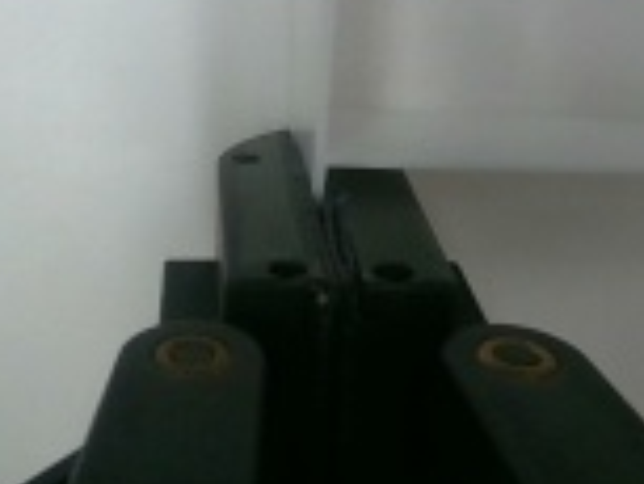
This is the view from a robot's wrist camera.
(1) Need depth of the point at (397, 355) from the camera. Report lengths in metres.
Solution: 0.089 m
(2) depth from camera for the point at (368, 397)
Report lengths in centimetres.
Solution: 9.0 cm
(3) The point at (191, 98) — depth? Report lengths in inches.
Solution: 7.2 in
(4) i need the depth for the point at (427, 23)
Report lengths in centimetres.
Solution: 18.0 cm
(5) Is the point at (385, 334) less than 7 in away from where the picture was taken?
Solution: yes
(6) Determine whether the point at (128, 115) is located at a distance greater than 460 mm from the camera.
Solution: no
